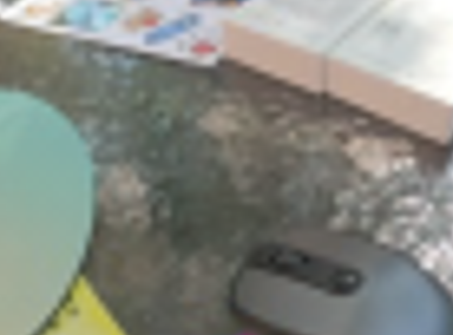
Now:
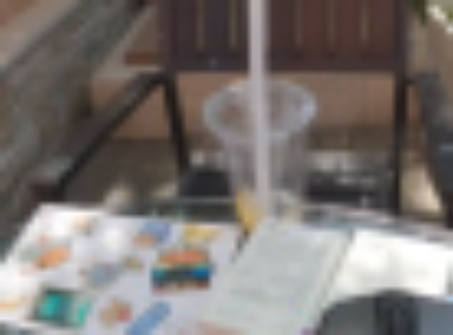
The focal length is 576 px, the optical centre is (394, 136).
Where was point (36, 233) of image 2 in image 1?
out of view
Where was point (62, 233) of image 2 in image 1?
out of view
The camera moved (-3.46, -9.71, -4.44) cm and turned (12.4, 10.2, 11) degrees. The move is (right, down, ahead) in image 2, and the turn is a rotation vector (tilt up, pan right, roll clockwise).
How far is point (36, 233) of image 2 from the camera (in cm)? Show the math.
Match in image 1: out of view, so can't triangulate
Depth by eye ~ 45.3 cm
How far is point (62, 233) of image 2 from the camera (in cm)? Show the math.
Match in image 1: out of view, so can't triangulate
Depth by eye ~ 45.7 cm
